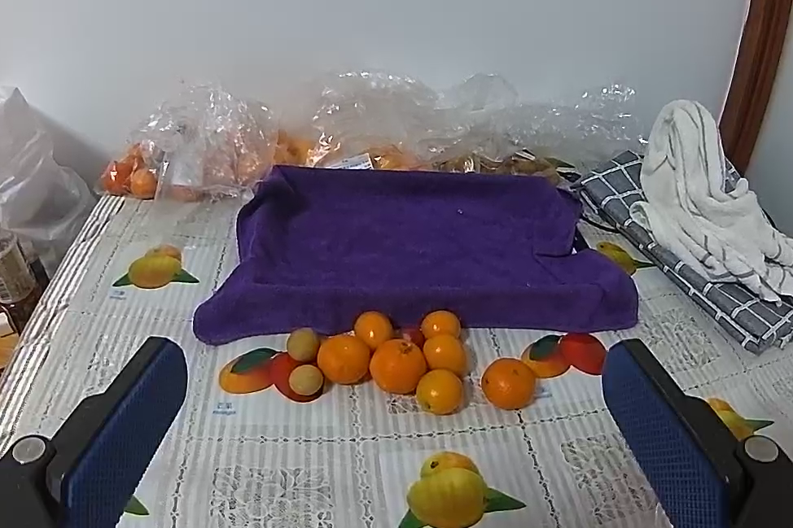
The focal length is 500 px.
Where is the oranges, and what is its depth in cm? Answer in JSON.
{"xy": [398, 365], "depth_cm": 35.3}
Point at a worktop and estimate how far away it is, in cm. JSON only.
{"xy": [323, 514], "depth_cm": 27.3}
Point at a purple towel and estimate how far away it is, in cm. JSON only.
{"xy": [405, 254], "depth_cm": 50.6}
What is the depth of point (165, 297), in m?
0.429
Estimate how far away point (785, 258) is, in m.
0.442
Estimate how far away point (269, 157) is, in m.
0.574
